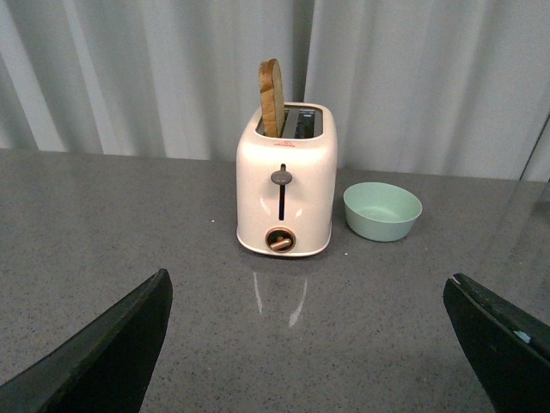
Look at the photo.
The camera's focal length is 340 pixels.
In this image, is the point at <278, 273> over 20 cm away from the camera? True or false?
true
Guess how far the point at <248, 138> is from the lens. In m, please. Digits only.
0.416
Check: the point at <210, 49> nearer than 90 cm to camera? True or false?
true
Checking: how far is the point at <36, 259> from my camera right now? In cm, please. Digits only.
47.0
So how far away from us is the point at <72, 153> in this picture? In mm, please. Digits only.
792
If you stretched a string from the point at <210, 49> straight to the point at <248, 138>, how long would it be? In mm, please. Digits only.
335
